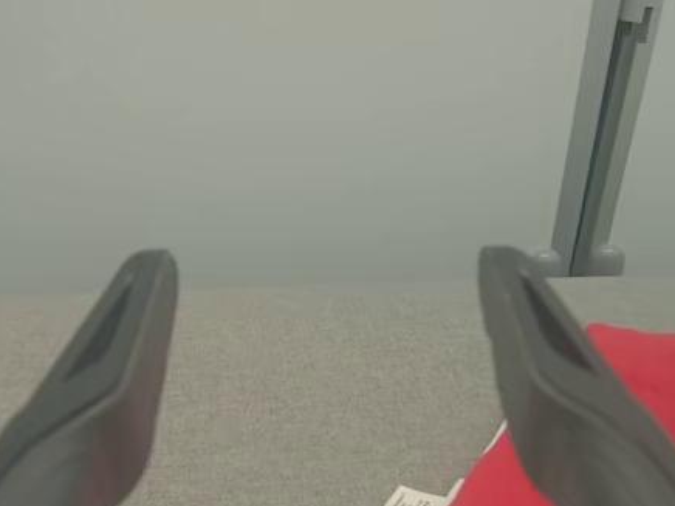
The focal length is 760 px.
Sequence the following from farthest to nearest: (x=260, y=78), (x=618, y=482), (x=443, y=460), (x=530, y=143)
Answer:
(x=530, y=143)
(x=260, y=78)
(x=443, y=460)
(x=618, y=482)

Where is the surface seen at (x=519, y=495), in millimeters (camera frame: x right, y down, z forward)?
(70, 94, 297)

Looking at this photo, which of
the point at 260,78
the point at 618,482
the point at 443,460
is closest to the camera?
the point at 618,482

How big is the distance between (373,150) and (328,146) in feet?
0.150

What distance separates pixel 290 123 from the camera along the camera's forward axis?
2.411 ft

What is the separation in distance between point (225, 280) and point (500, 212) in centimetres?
30.1

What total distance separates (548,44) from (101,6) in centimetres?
42.1

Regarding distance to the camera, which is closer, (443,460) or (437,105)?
(443,460)

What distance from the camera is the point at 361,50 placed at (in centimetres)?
71.1

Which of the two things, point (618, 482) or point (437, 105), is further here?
point (437, 105)

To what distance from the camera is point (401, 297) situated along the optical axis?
1.646 feet

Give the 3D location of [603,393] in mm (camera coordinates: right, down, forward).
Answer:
(27, 15, 79)

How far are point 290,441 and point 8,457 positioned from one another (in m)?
0.298

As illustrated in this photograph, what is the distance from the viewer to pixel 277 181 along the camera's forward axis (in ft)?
2.497

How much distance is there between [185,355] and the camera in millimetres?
428

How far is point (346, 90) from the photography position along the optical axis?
728 millimetres

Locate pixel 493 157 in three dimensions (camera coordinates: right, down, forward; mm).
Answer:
(160, -98, 781)

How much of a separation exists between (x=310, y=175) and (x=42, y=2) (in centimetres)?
29.2

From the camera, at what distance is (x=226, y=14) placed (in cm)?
68.0

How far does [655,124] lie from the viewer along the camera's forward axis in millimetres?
794

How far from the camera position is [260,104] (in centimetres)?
72.2

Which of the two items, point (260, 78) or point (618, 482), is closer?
point (618, 482)

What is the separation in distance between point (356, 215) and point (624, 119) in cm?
29.8
